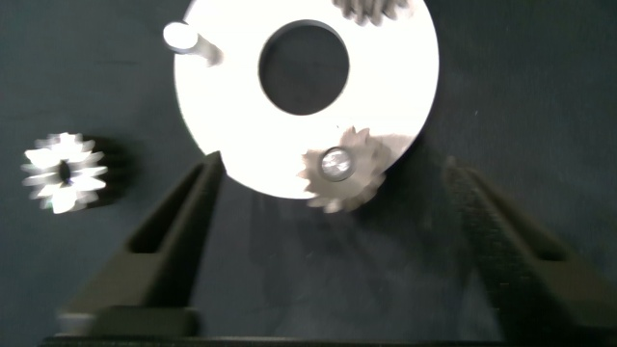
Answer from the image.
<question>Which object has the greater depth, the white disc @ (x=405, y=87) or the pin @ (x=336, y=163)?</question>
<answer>the white disc</answer>
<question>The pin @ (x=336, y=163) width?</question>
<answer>~15 mm</answer>
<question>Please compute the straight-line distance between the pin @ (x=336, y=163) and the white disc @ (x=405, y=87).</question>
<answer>~59 mm</answer>
